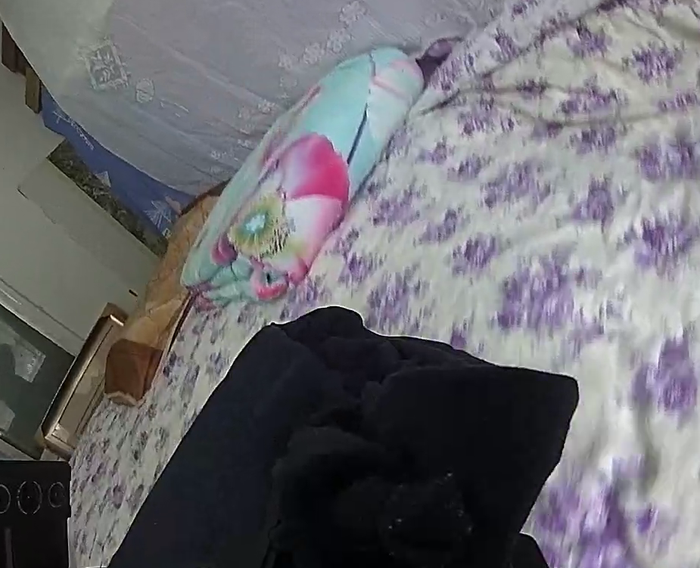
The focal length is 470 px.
Input: Which of these two is further from the camera: pixel [692, 227], pixel [345, 177]?
Output: pixel [345, 177]
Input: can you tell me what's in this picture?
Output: a bunched-up black cloth lies on a bed with a purple and cream floral sheet, with a colorful rolled-up bundle with a flower print further back.
Input: Depth to the point at pixel [296, 193], please. Use centimeters.
Output: 58.6 cm
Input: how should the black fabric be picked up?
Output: pinch a raised fold and lift
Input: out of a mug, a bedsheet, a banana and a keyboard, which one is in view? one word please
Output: bedsheet
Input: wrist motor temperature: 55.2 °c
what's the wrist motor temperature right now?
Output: the wrist motor is at 55.2 °c.
Input: dist the point at pixel [296, 193] to pixel [357, 206]? Use centimeters.
Output: 9.1 cm
Input: Distance between pixel [250, 54] and pixel [93, 167] please
Use centimeters.
Output: 117.7 cm
